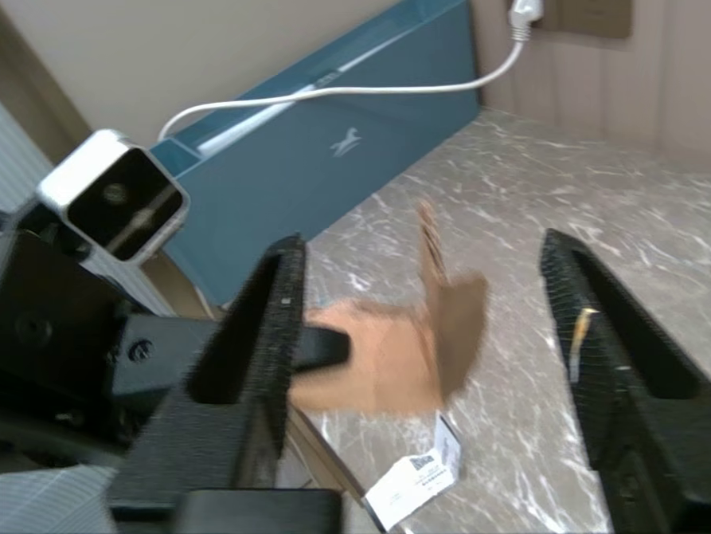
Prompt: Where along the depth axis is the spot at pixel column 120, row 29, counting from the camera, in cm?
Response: 60.1 cm, roughly.

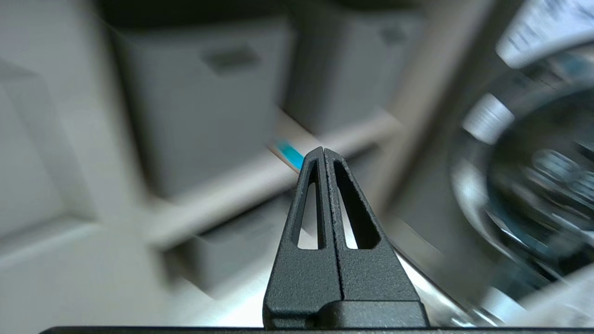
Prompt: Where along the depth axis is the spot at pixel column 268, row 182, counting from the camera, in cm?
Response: 62.2 cm, roughly.

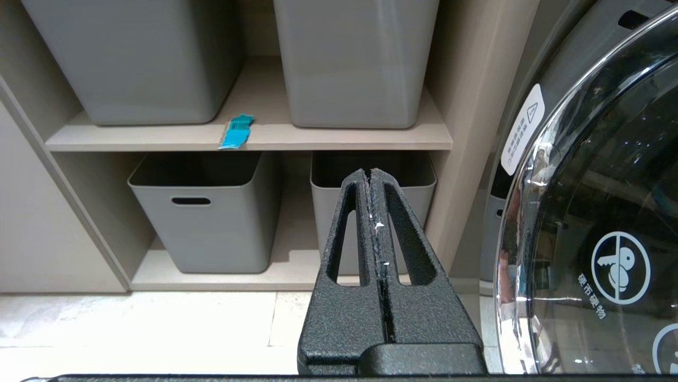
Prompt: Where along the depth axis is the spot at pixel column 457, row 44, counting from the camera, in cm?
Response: 57.3 cm, roughly.

